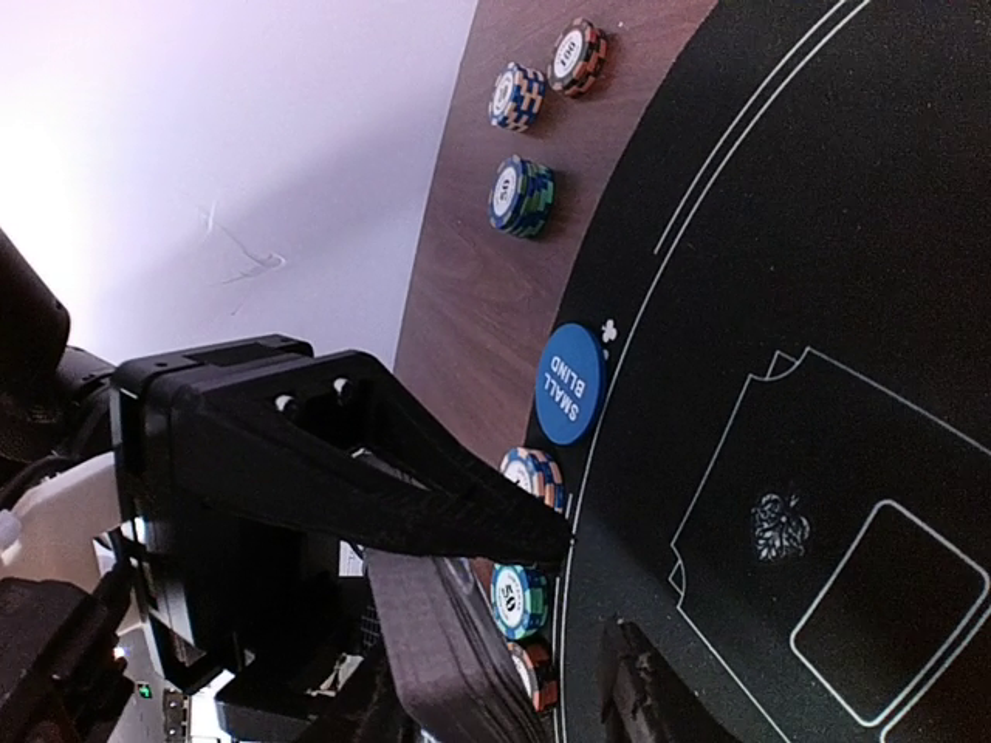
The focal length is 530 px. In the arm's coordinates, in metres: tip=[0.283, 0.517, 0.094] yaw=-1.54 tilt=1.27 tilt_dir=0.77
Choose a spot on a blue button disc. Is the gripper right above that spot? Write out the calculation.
Blue button disc: pixel (573, 362)
Spot straight below the gripper: (751, 608)
Error right in the picture ≈ -0.068 m
Error up in the picture ≈ 0.094 m
Picture right, in the arm's axes = (cos(yaw), sin(yaw)) = (cos(-1.54), sin(-1.54)) = (0.031, -1.000)
Picture up, in the arm's axes = (-sin(yaw), cos(yaw)) = (1.000, 0.031)
Move = error right × picture right + error up × picture up = -0.068 × (0.031, -1.000) + 0.094 × (1.000, 0.031) = (0.092, 0.071) m
New position = tip + move = (0.283, 0.517) + (0.092, 0.071) = (0.375, 0.588) m
Distance to move = √(0.092² + 0.071²) = 0.116 m
Lined up (within 0.02 m)? 0.116 ≥ 0.02, so no
